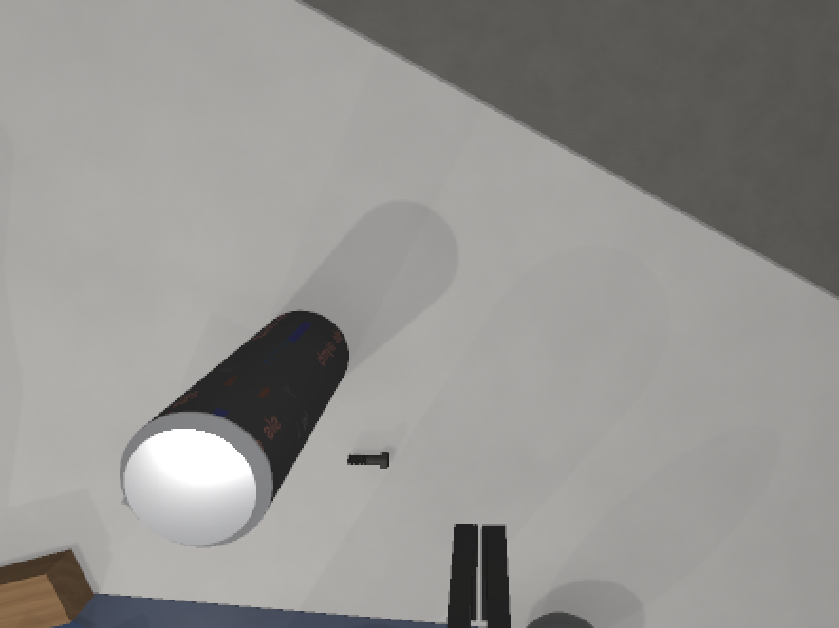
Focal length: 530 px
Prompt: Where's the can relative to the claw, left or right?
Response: Left

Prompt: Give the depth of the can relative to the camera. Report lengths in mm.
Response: 183 mm

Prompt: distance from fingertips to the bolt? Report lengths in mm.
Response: 208 mm

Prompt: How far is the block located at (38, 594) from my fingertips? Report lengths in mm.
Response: 351 mm

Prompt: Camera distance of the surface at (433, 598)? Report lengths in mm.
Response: 353 mm

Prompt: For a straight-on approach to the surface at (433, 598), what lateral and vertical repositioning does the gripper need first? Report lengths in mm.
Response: 32 mm left and 207 mm down

